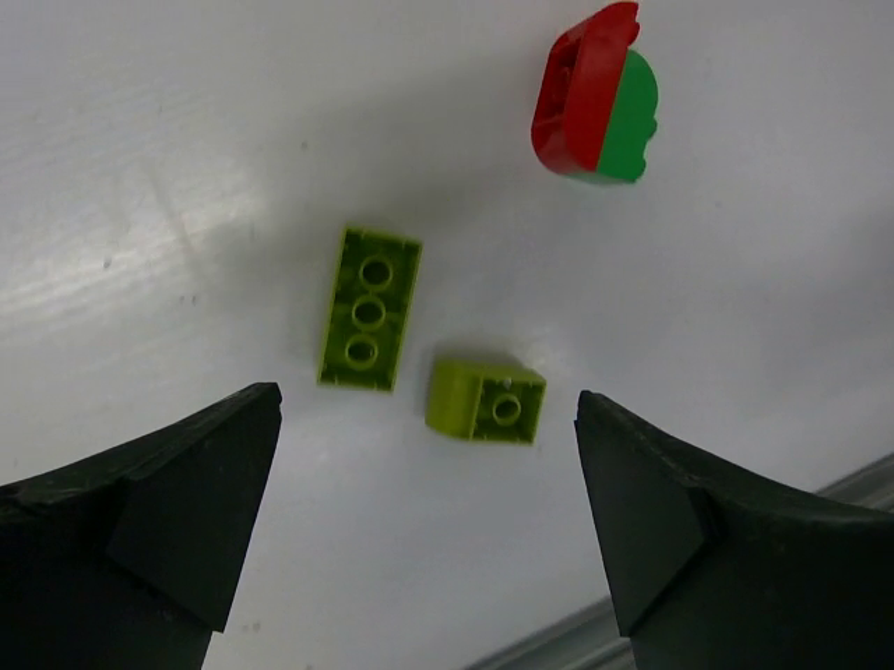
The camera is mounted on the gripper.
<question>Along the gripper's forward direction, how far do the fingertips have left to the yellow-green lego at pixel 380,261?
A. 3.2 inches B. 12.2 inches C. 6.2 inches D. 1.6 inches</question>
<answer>A</answer>
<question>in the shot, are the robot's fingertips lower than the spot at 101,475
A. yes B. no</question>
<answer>B</answer>
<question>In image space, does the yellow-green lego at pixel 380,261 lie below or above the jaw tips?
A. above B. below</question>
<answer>A</answer>
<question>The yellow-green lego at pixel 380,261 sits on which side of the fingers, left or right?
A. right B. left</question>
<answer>B</answer>
